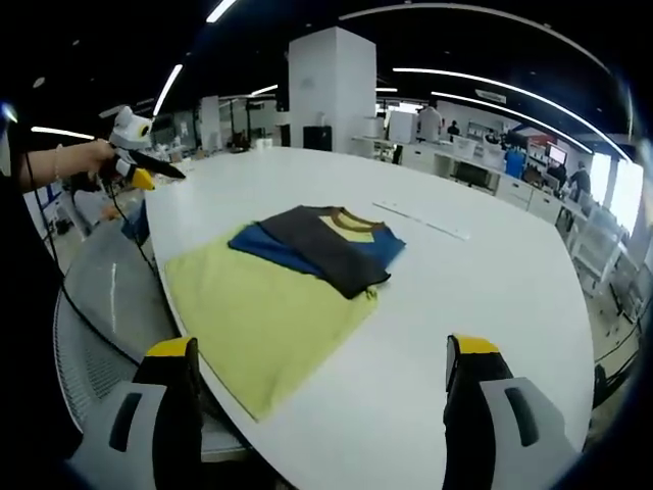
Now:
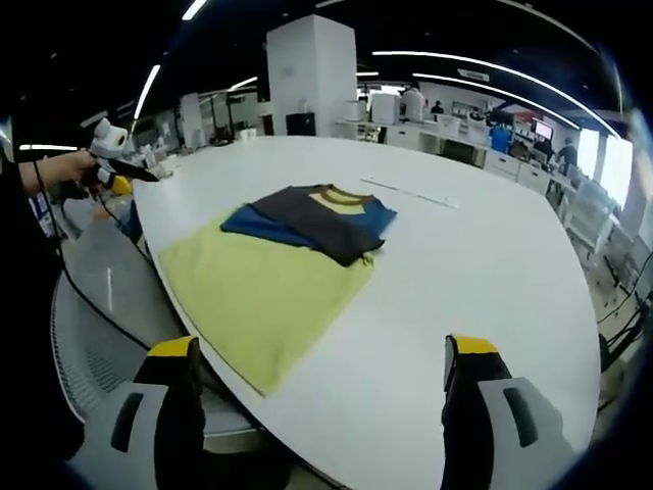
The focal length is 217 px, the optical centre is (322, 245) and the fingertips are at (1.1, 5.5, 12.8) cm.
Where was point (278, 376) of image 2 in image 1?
[272, 403]
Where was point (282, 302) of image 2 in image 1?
[282, 330]
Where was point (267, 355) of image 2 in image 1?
[264, 382]
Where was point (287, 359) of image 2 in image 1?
[283, 387]
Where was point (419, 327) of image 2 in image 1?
[421, 358]
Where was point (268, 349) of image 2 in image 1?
[266, 376]
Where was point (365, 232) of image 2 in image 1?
[372, 263]
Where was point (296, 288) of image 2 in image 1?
[298, 317]
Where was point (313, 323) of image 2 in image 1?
[312, 354]
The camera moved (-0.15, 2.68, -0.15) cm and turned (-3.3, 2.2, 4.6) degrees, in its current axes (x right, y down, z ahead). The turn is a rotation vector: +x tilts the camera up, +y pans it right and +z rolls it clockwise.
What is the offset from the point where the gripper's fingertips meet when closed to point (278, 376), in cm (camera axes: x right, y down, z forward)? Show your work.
Same point in image 1: (272, 403)
Lens distortion: too large to triangulate
Depth ≈ 18.9 cm
Right of the camera ≈ -4.5 cm
Down from the camera ≈ 13.4 cm
From the fingertips = (right, down, depth) - fingertips = (-4.5, 13.4, 18.9) - (1.1, 5.5, 12.8) = (-5.6, 7.9, 6.1) cm
Would the fingertips close on that exact spot? no
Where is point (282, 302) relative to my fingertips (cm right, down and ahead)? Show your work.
Same point in image 1: (282, 330)
Lens distortion: too large to triangulate
Depth ≈ 27.2 cm
Right of the camera ≈ -5.2 cm
Down from the camera ≈ 7.4 cm
From the fingertips = (right, down, depth) - fingertips = (-5.2, 7.4, 27.2) - (1.1, 5.5, 12.8) = (-6.3, 1.9, 14.4) cm
Would the fingertips close on that exact spot? no
